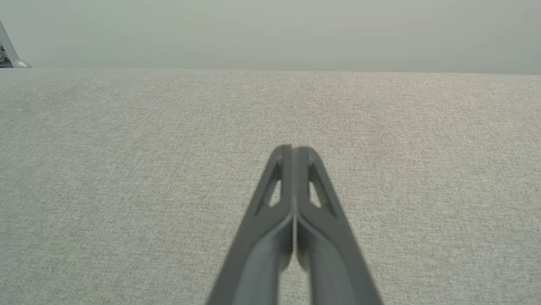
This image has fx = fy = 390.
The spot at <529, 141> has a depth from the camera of 0.351 m.
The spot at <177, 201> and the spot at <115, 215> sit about 0.048 m from each other.
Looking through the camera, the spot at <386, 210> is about 0.294 m away.
